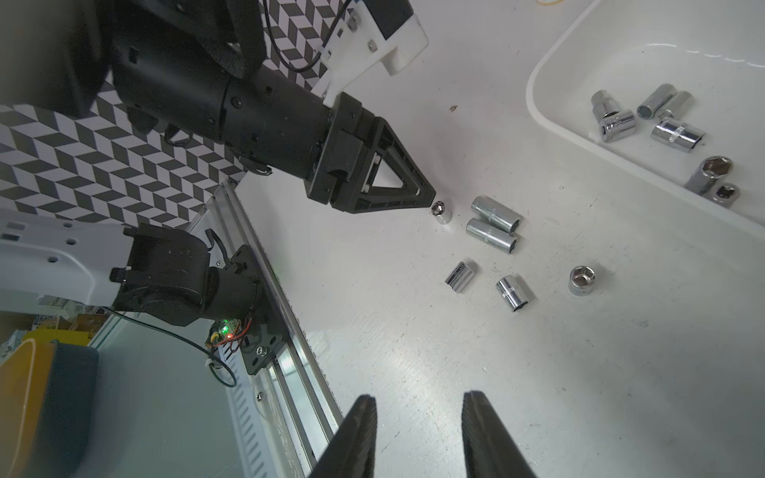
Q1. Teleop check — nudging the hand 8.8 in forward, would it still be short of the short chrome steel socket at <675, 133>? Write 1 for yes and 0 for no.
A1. 0

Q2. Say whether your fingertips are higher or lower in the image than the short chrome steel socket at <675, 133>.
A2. The fingertips are lower in the image.

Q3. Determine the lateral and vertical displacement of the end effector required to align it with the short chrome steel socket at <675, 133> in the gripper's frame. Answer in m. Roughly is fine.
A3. It's 0.21 m right and 0.07 m up in the gripper's frame.

